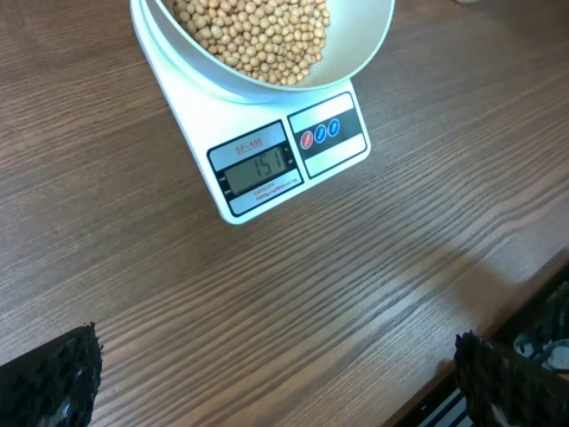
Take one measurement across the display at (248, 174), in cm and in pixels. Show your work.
Actual size ≈ 4.9 cm
Endpoints: (228, 184), (283, 158)
Apparent size = √((283 − 228)² + (184 − 158)²) = 61 px
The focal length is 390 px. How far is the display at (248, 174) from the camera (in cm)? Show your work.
Distance from the camera = focal length × actual size / apparent size = 390 × 4.9 / 61 = 31.3 cm
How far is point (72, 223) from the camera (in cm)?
26.2
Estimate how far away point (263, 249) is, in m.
0.321
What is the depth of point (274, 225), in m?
0.324
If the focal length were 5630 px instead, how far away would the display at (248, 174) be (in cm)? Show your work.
Distance from the camera = focal length × actual size / apparent size = 5630 × 4.9 / 61 = 452.2 cm
